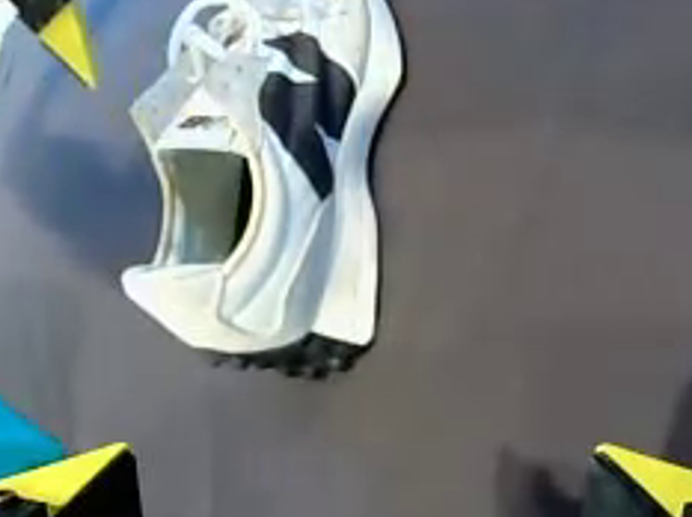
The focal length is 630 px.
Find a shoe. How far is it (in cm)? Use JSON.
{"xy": [262, 114], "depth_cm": 30.1}
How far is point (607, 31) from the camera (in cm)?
29.4
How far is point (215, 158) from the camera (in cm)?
33.3
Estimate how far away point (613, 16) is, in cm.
29.5
